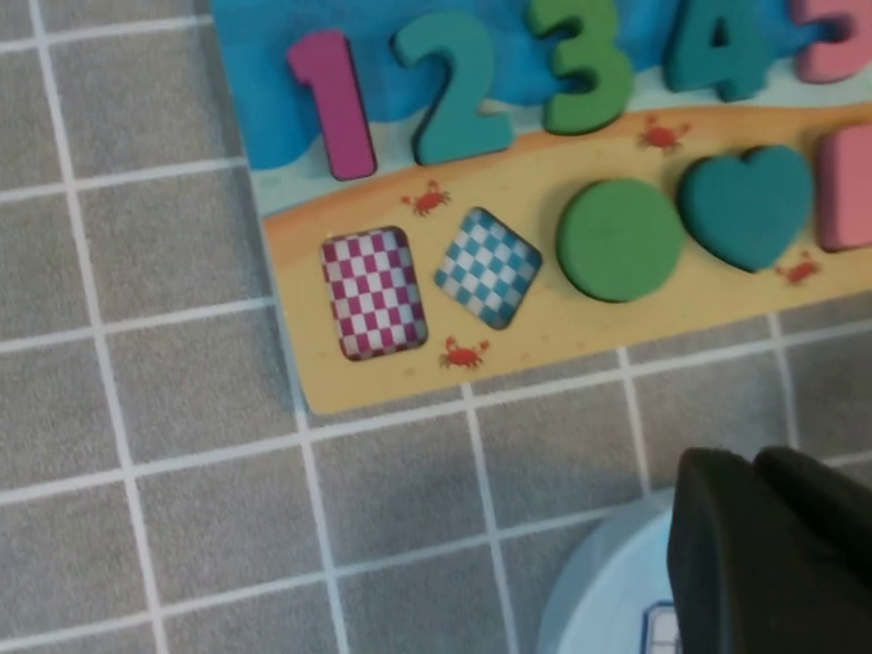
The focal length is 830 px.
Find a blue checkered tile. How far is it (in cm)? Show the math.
Position in the image: (488, 269)
Edge pixels: (450, 248), (526, 290)
Span in the image = sqrt((526 - 450)^2 + (290 - 248)^2) = 87 px
Real span ≈ 2.5 cm
Depth = focal length * real span / span in the image = 830 * 2.5 / 87 = 23.9 cm
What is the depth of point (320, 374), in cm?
23.4
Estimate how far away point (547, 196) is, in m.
0.242
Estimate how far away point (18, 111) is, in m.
0.221
